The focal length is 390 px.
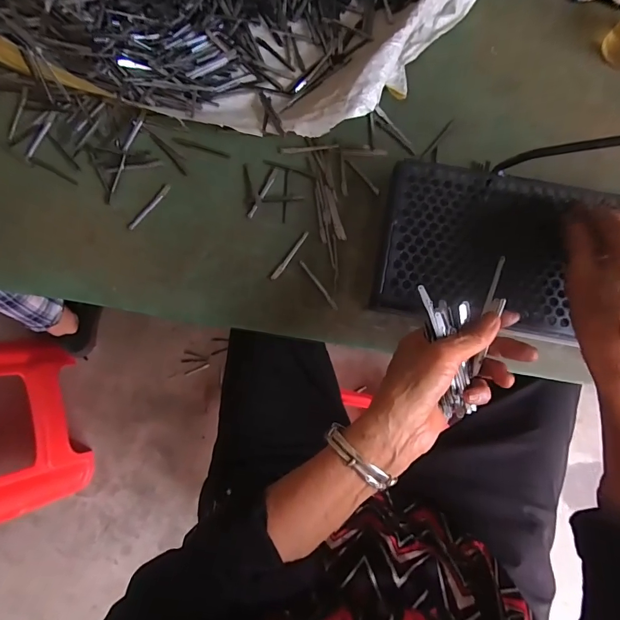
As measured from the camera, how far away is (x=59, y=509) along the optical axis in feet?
3.22

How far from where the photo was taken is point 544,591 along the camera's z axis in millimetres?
418

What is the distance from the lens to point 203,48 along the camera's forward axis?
46.6cm

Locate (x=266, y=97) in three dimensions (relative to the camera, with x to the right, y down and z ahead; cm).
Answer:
(-5.2, -25.3, 46.4)

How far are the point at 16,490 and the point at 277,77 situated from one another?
929 mm

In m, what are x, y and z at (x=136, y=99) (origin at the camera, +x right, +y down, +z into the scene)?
(-0.197, -0.240, 0.445)

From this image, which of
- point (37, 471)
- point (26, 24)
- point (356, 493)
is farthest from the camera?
point (37, 471)

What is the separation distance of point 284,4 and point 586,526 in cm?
62.7

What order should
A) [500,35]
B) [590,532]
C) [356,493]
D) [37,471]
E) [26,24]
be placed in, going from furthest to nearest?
[37,471] > [500,35] > [26,24] > [590,532] > [356,493]

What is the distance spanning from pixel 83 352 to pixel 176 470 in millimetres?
389

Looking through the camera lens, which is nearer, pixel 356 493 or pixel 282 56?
pixel 356 493

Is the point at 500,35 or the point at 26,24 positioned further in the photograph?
the point at 500,35

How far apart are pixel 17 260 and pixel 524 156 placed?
1.797 ft

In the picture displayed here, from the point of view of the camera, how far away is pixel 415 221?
374 mm

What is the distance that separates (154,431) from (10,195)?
701mm

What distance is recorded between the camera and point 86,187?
460mm

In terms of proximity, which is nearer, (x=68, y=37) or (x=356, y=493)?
(x=356, y=493)

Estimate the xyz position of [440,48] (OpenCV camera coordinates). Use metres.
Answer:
(0.156, -0.312, 0.465)

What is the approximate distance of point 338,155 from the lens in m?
0.46

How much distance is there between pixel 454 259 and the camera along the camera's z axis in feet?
1.21

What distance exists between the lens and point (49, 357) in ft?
2.98

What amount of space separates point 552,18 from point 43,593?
5.051 feet

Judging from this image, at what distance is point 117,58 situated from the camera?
429 mm
